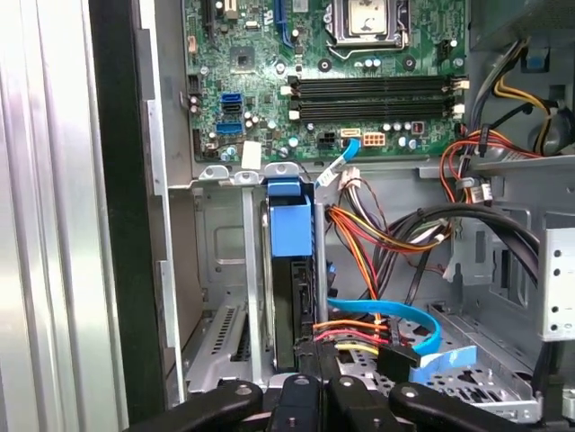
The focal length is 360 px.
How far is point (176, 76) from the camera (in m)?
0.286
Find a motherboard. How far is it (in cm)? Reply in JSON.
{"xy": [296, 76], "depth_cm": 29.9}
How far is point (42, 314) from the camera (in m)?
0.351
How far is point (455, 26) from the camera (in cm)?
31.5
